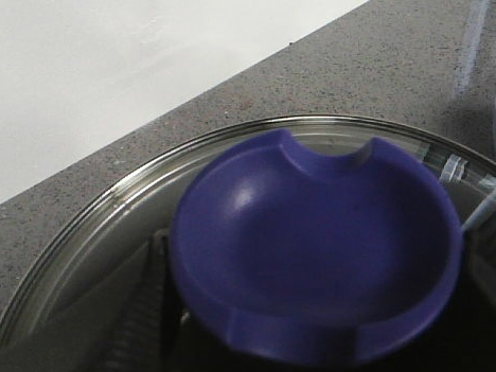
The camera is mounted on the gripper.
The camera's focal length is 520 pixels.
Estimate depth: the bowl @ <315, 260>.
About 10.2 centimetres.
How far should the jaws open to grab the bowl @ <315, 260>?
The bowl @ <315, 260>: about 5.4 centimetres.
